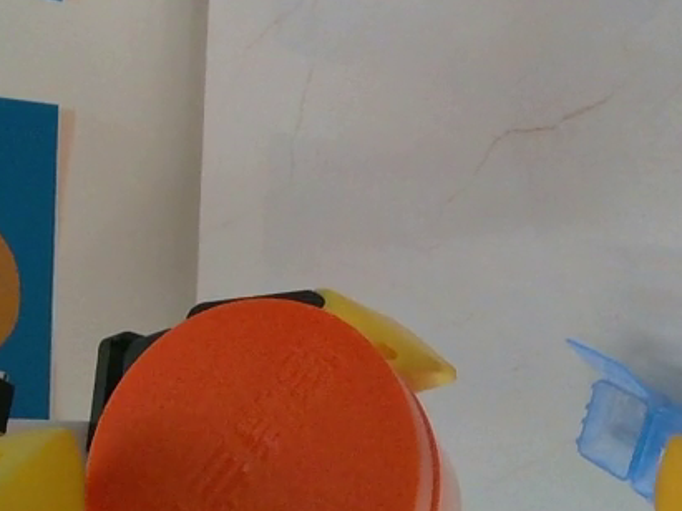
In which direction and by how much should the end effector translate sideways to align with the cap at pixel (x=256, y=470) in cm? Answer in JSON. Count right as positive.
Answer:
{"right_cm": -1.5}
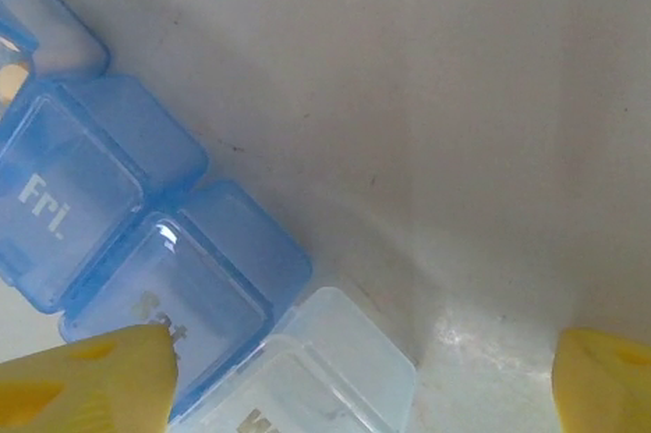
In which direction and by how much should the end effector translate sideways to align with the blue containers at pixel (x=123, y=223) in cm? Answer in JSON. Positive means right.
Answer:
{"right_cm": -4.2}
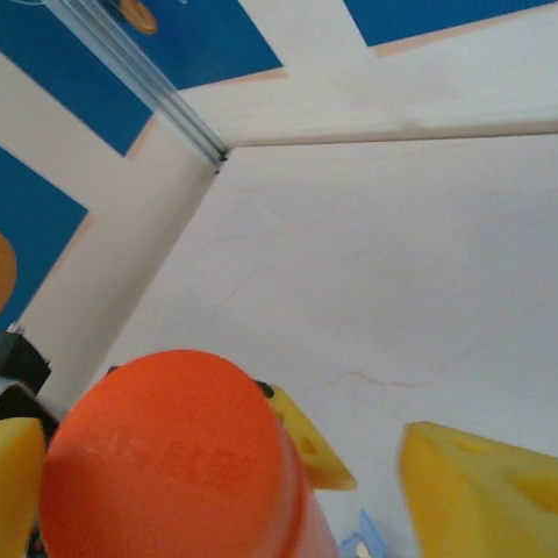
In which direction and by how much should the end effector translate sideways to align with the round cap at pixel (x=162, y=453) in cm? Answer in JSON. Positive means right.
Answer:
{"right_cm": -1.2}
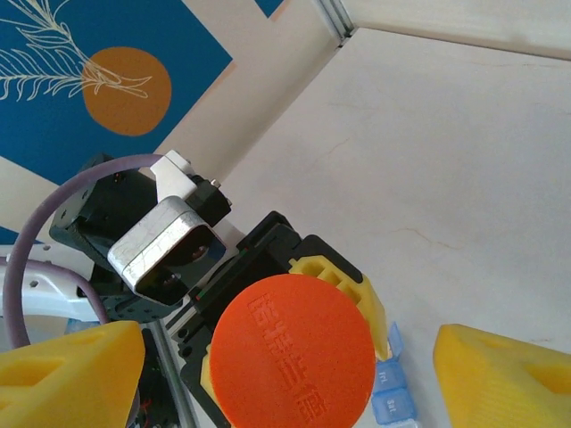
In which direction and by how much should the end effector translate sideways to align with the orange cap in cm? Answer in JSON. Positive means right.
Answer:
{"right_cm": 0.2}
